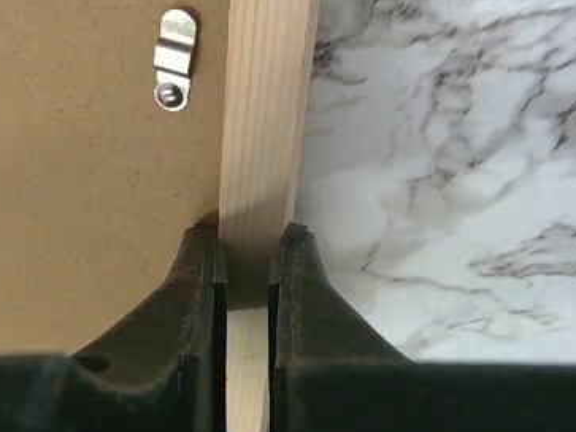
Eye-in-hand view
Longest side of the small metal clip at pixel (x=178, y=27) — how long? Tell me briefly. Around 25 mm, longest side.
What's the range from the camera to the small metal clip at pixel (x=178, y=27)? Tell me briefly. Somewhere near 150 mm.
